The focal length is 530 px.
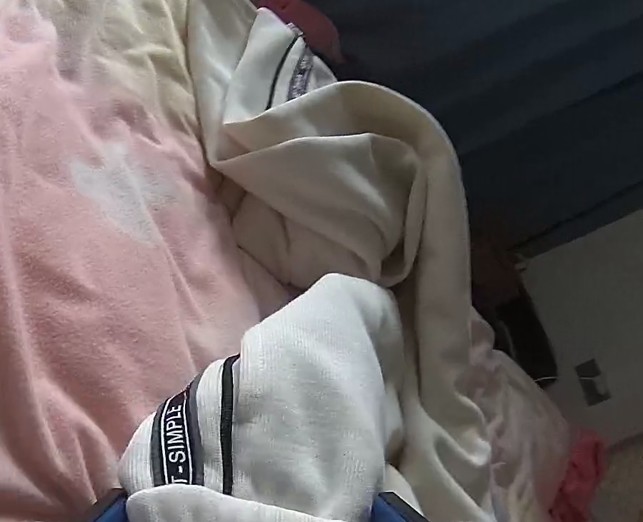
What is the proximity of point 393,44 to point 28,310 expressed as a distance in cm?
162.6

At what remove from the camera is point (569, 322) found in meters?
1.956

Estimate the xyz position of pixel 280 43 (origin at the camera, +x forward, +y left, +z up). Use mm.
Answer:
(456, 31, 199)

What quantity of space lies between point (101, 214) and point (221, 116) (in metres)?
0.164

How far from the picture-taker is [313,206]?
0.336 meters

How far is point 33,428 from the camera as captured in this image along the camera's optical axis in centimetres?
12.9

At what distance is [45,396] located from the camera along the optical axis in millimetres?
140

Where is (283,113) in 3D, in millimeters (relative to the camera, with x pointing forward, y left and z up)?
(336, 22, 96)

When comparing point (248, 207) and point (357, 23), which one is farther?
point (357, 23)

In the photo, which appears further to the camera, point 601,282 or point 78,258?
point 601,282

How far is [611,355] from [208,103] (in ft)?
6.126

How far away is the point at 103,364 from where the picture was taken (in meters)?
0.168

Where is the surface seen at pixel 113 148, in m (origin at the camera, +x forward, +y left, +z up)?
(0.256, 0.103, 0.062)

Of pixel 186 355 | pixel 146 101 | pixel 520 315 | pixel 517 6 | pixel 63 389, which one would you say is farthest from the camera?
pixel 520 315

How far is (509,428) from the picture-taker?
82.1 centimetres

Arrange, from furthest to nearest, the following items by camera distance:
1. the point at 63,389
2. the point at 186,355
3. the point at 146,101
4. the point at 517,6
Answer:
1. the point at 517,6
2. the point at 146,101
3. the point at 186,355
4. the point at 63,389

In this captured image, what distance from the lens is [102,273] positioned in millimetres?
193

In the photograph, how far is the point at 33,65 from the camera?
0.216m

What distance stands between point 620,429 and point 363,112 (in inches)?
66.49

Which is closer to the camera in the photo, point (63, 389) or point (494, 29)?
point (63, 389)

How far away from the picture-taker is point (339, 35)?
5.071 feet

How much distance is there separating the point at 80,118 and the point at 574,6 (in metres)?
1.760

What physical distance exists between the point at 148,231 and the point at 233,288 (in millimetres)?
67
